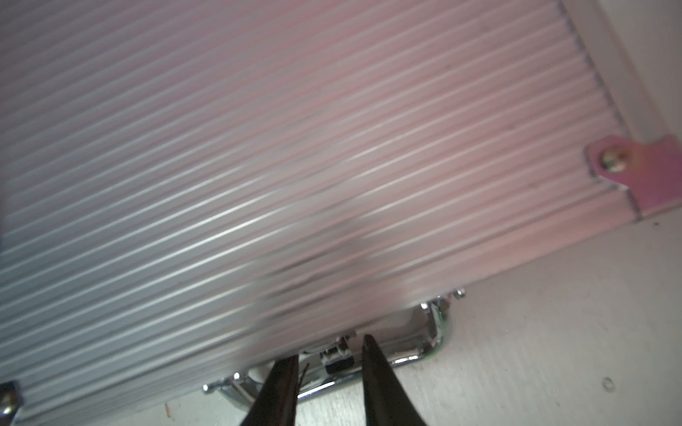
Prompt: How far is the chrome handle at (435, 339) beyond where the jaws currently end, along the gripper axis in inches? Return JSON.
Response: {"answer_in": 0.8}

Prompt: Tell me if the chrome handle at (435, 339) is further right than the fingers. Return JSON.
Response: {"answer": true}

